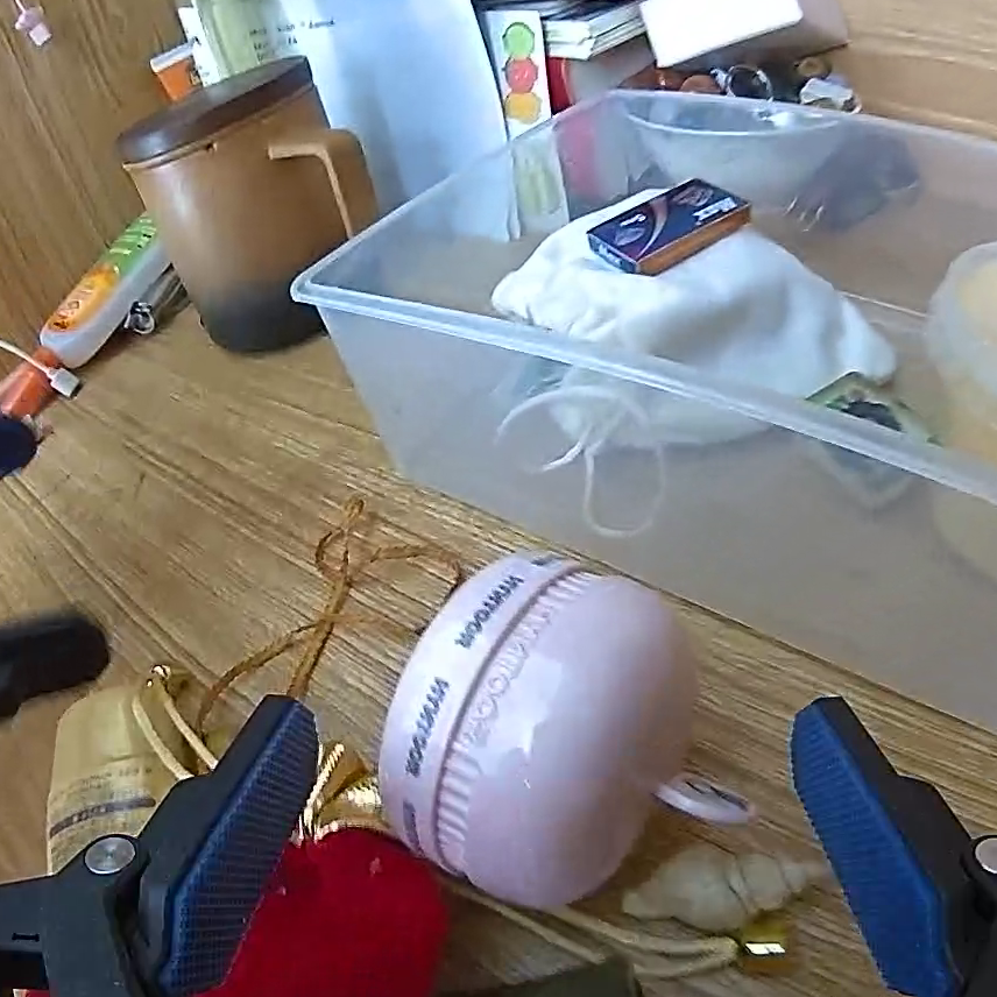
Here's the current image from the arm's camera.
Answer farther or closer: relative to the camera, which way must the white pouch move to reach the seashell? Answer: closer
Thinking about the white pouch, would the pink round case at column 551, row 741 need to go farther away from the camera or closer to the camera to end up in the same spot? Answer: farther
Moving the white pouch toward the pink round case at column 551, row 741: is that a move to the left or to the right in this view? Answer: left
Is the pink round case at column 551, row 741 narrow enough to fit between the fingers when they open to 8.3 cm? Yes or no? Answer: yes
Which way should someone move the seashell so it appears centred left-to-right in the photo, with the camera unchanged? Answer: left
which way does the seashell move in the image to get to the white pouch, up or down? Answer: up
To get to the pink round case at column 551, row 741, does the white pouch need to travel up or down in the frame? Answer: down
